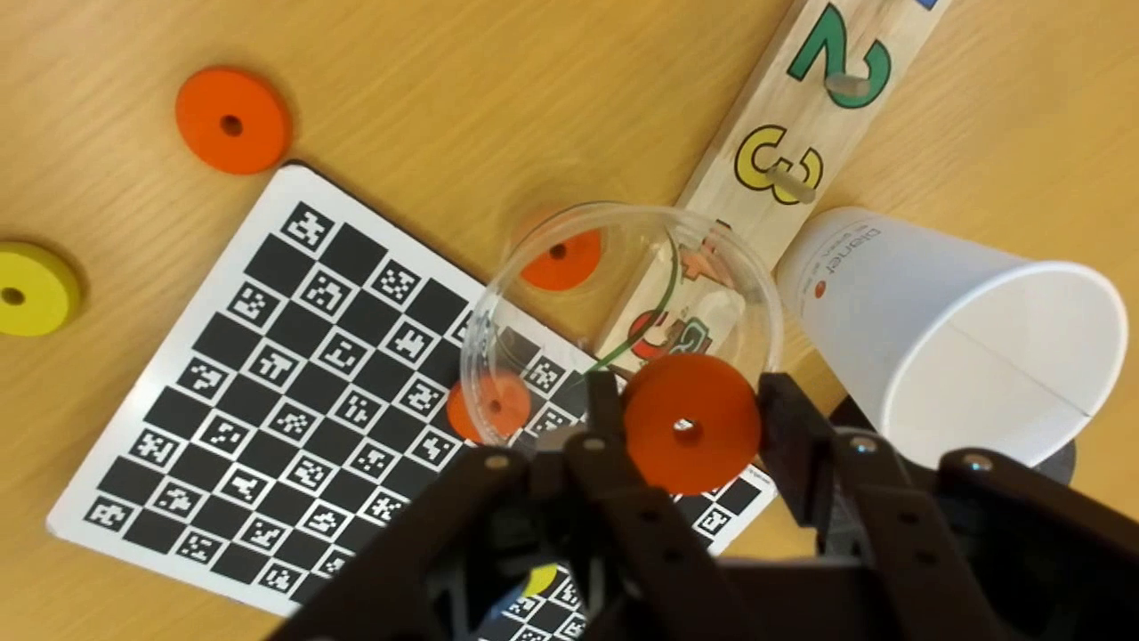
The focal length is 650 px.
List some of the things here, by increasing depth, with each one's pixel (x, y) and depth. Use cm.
yellow wooden disc: [40, 293]; 24.6 cm
wooden number board: [829, 67]; 25.6 cm
white paper cup: [944, 343]; 28.1 cm
black and white checkerboard: [294, 407]; 28.2 cm

